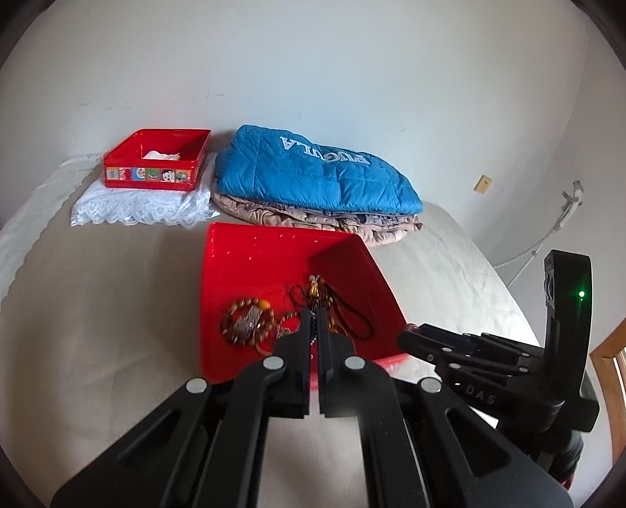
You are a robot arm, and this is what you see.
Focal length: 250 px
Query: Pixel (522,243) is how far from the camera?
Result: roughly 112.0 cm
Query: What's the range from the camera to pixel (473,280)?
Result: roughly 57.0 cm
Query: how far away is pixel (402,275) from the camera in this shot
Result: roughly 48.4 cm
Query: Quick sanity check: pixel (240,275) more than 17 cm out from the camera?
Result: yes
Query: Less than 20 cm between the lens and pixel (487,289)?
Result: no
